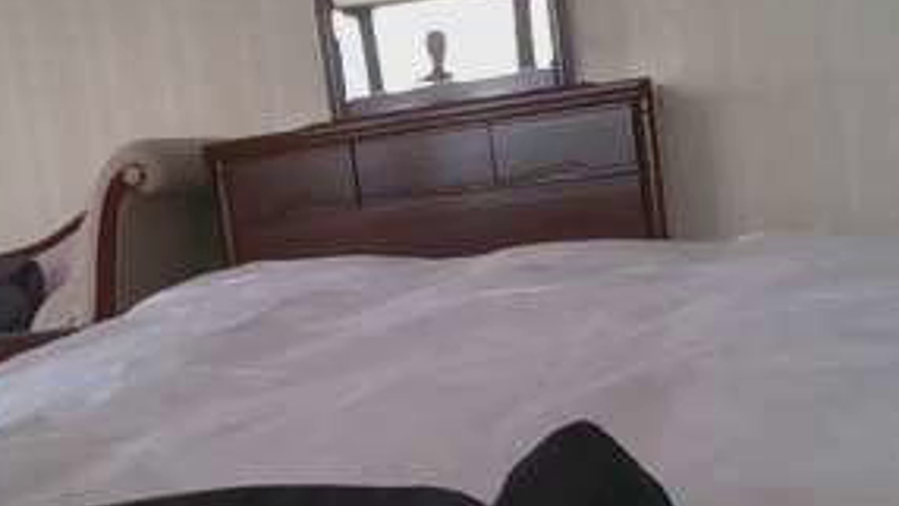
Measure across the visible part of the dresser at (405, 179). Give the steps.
Actual size ≈ 114.1 cm
Opposite edges: (218, 197), (659, 157)
Apparent size = √((659 − 218)² + (197 − 157)²) = 443 px
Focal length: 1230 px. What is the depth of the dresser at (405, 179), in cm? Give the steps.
Distance from the camera = focal length × actual size / apparent size = 1230 × 114.1 / 443 = 316.8 cm
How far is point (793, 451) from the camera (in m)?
0.498
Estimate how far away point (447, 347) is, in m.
0.818
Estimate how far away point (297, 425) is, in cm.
64.4
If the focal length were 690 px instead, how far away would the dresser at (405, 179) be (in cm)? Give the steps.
Distance from the camera = focal length × actual size / apparent size = 690 × 114.1 / 443 = 177.7 cm
